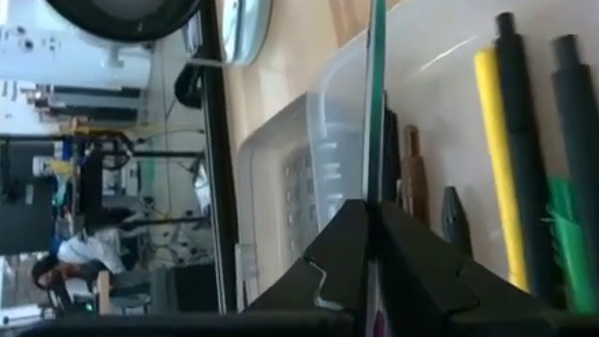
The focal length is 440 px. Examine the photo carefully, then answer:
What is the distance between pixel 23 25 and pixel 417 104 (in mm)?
4592

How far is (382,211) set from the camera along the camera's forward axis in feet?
0.32

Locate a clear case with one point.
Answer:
[341,97]

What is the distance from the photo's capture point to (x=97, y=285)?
256.4 cm

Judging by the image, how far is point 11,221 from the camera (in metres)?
2.62

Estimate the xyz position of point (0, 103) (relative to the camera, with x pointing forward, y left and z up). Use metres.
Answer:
(3.983, 2.591, 0.571)

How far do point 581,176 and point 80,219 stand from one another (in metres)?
2.97

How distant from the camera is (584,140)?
0.11 metres

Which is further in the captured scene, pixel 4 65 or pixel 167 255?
pixel 4 65

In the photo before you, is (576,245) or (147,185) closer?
(576,245)

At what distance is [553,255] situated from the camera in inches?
5.01

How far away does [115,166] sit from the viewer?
3.04 meters

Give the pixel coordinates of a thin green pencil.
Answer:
(374, 84)

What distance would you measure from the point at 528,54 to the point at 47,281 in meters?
3.05

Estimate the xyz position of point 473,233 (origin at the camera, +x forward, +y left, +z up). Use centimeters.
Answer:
(16.7, -6.7, -2.5)

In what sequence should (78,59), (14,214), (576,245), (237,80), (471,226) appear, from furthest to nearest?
1. (78,59)
2. (14,214)
3. (237,80)
4. (471,226)
5. (576,245)

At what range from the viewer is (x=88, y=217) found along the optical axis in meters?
2.78

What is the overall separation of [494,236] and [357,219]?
0.291ft

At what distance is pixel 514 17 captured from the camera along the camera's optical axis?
0.479ft
